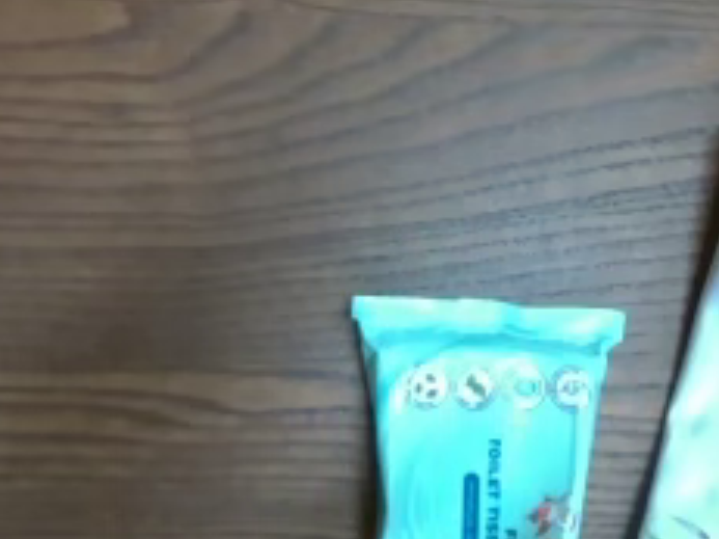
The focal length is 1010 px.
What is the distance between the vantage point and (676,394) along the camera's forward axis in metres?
0.332

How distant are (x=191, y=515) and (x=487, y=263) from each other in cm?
12.8

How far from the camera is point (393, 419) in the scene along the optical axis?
316 millimetres

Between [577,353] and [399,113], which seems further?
[399,113]

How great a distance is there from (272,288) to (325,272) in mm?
18

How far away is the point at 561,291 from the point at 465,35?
95 millimetres

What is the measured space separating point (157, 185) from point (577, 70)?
149mm

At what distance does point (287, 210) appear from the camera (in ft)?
1.133

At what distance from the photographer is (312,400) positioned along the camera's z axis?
1.115ft

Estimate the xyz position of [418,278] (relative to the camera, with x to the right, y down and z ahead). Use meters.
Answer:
(0.021, 0.003, 0.344)

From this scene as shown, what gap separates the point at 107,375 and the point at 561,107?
0.581 ft

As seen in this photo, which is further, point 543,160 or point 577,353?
point 543,160

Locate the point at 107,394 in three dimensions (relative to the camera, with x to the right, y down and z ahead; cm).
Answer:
(-8.0, 4.0, 33.9)

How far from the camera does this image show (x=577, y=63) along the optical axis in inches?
13.83

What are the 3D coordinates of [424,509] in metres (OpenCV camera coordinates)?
(0.021, 0.075, 0.315)

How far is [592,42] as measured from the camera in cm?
35.2

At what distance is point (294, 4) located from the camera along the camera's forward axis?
35.2cm

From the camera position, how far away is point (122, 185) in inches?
13.60

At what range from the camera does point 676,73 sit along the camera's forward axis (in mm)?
352

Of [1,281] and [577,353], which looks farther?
[1,281]
